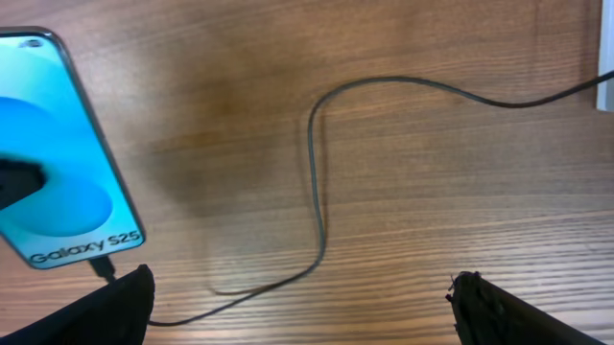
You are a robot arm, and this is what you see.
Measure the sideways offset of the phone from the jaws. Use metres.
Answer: Left 0.14 m.
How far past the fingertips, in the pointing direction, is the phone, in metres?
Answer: ~0.08 m.
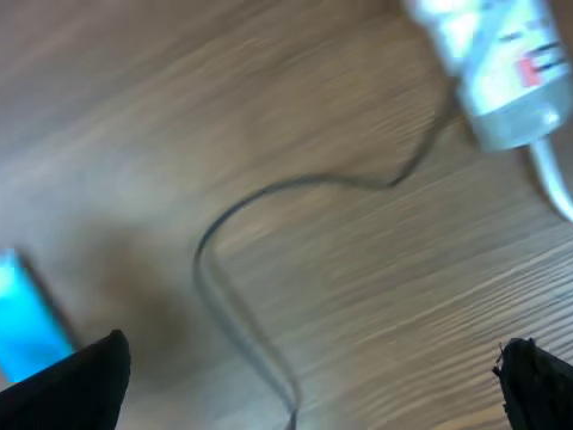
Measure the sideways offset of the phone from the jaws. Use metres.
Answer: Left 0.27 m.
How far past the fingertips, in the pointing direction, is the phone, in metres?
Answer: ~0.19 m.
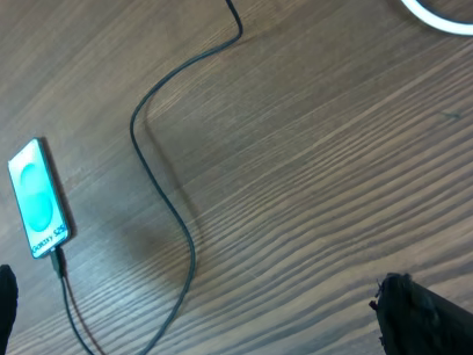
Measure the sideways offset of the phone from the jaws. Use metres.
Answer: Left 0.21 m.
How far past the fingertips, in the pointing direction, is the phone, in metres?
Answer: ~0.33 m.
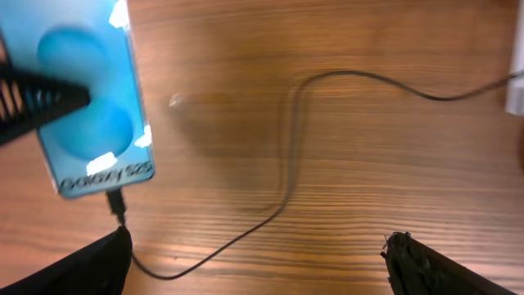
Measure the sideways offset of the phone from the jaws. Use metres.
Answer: Left 0.12 m.
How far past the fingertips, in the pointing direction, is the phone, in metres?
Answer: ~0.11 m.
